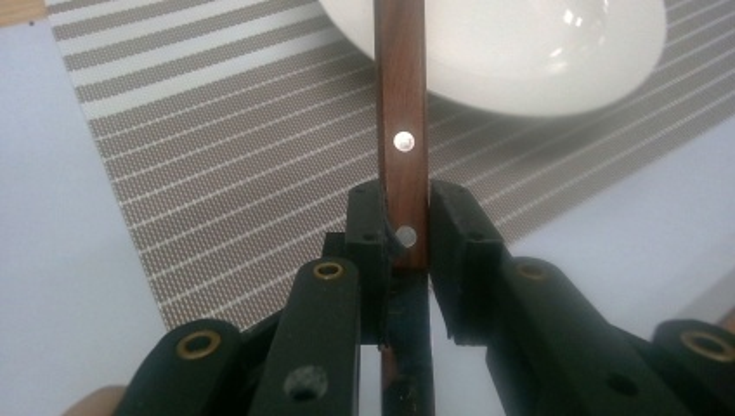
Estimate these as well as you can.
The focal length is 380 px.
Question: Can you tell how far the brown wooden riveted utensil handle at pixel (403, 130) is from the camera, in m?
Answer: roughly 0.097m

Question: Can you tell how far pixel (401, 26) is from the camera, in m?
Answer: roughly 0.100m

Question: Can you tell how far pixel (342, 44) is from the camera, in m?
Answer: roughly 0.224m

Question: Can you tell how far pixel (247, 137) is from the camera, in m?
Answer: roughly 0.192m

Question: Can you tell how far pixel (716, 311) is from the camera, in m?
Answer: roughly 0.188m

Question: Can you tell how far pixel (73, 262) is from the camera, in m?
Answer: roughly 0.159m

